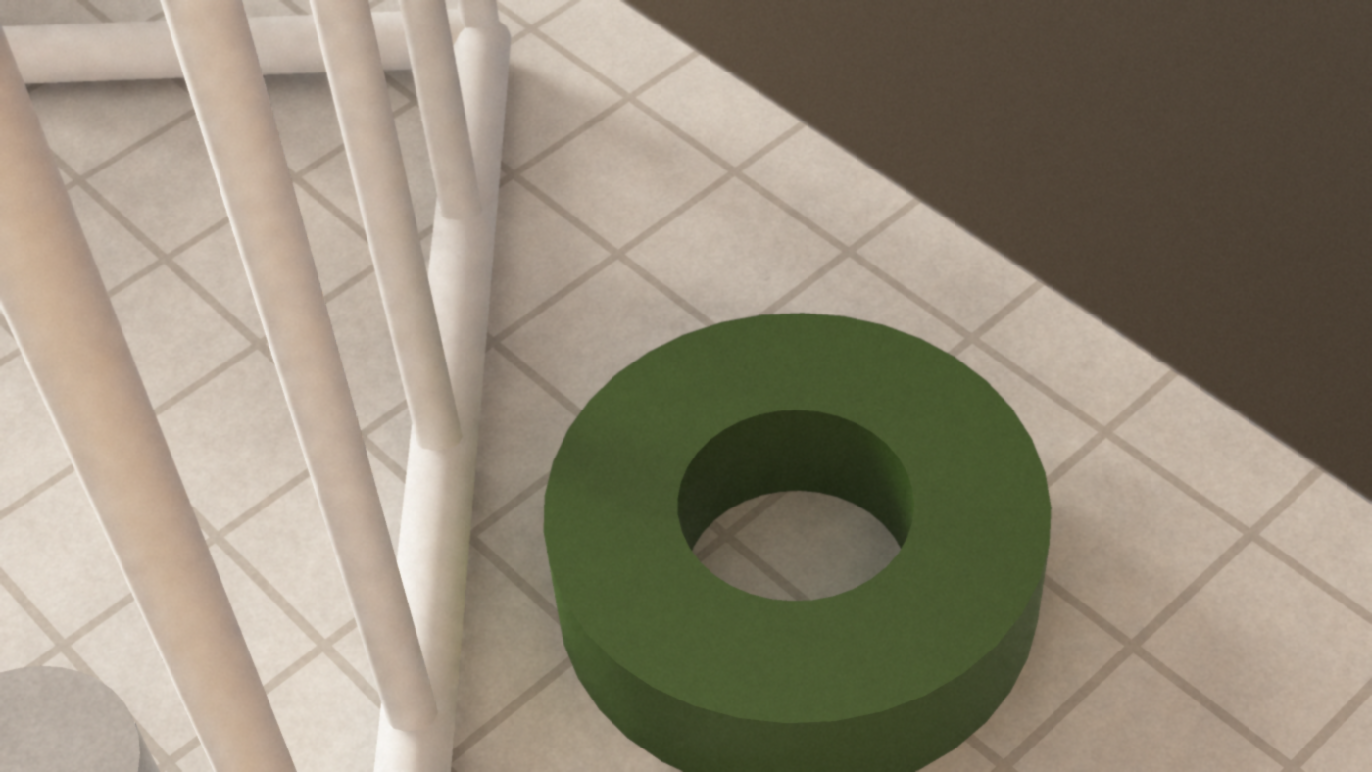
Please report the distance between the lens and the spot at <419, 765>.
Options: 10.4 inches | 6.8 inches
Answer: 10.4 inches
Quick check: how far is the spot at <399, 715> from the spot at <49, 656>?
Options: 19.5 inches | 4.8 inches | 9.7 inches | 2.4 inches
Answer: 2.4 inches
In terms of distance to the camera, which is greater: the spot at <712, 184> or the spot at <49, 656>?
Options: the spot at <49, 656> | the spot at <712, 184>
Answer: the spot at <712, 184>
Camera distance of the spot at <399, 715>?
Options: 5.1 inches | 10.3 inches | 42.4 inches | 20.9 inches
Answer: 10.3 inches
